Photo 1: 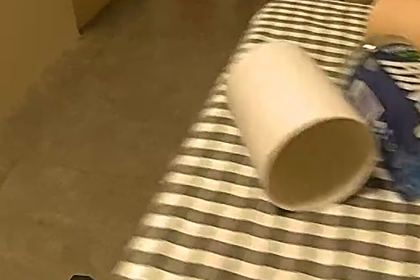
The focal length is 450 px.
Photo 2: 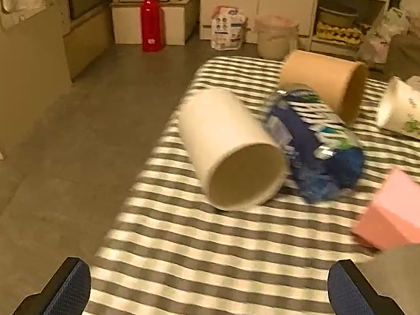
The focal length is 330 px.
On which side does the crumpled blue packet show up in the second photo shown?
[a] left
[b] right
b
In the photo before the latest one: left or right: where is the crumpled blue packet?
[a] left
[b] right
b
